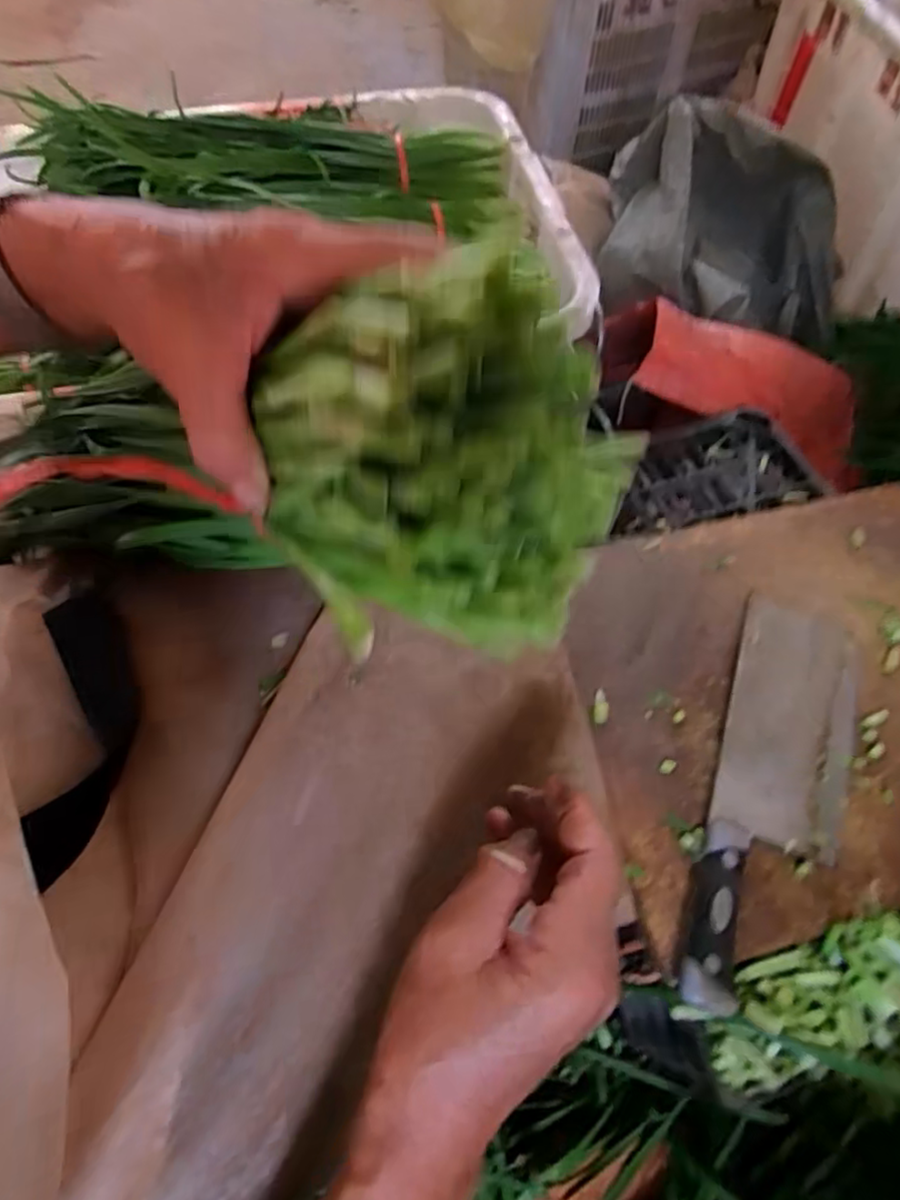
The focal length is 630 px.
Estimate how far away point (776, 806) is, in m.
0.399
